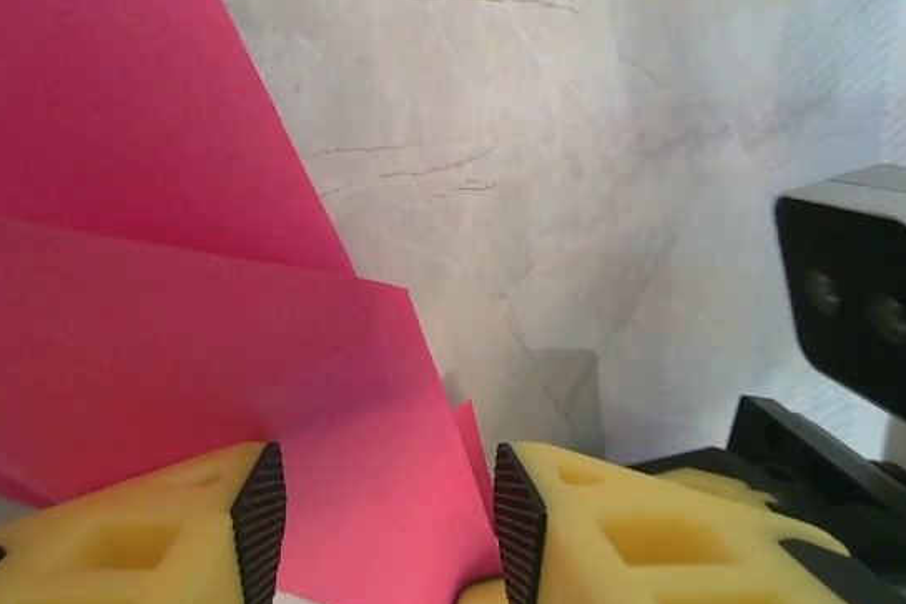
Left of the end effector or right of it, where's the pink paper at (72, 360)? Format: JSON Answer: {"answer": "left"}
